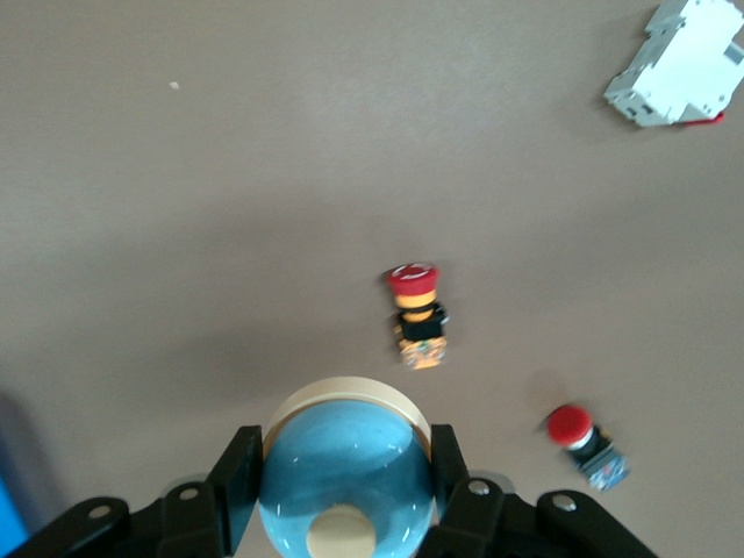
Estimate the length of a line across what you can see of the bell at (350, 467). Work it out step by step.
True span ≈ 5.0 cm
Endpoints: (263, 467), (430, 467)
Apparent span = 430 - 263 = 167 px
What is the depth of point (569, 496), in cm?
10.4
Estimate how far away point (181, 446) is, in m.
0.379
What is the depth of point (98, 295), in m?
0.341
